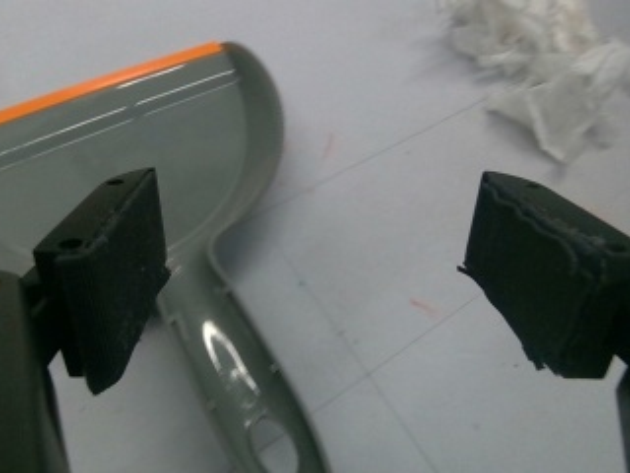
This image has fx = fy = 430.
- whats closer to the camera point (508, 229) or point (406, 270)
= point (508, 229)
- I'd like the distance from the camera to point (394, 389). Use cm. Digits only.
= 17.8
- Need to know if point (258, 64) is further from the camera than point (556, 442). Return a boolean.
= True
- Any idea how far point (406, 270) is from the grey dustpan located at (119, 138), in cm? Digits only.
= 16.6
